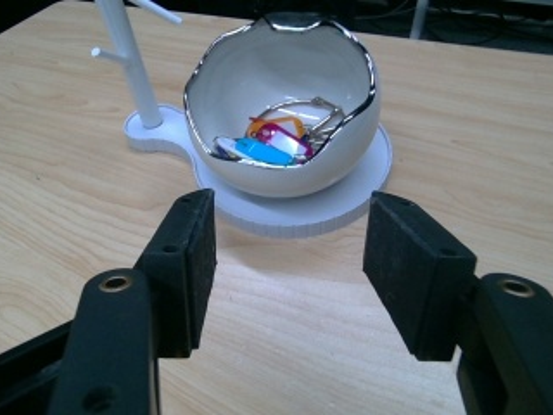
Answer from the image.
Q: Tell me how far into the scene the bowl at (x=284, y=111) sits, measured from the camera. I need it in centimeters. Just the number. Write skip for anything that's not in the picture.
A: 32.3
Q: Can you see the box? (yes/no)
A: no
